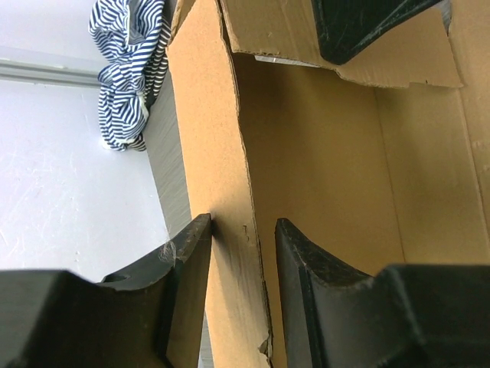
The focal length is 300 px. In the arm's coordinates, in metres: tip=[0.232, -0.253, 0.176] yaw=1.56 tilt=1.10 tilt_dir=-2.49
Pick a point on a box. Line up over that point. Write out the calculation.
Box: pixel (366, 151)
Spot straight below the gripper: (358, 199)
Offset right in the picture ≈ -0.008 m, ignoring height (the point only appears right of the landing spot because of the viewpoint)
Offset up in the picture ≈ 0.036 m
Picture right, in the arm's axes = (cos(yaw), sin(yaw)) = (cos(1.56), sin(1.56)) = (0.011, 1.000)
Picture up, in the arm's axes = (-sin(yaw), cos(yaw)) = (-1.000, 0.011)
Move = offset right · picture right + offset up · picture up = -0.008 · (0.011, 1.000) + 0.036 · (-1.000, 0.011) = (-0.036, -0.008) m
Target = tip + move = (0.232, -0.253) + (-0.036, -0.008) = (0.196, -0.261) m
Length of the move = √((-0.036)² + (-0.008)²) = 0.037 m
Lined up before moving (within 0.02 m)? 0.037 ≥ 0.02, so no
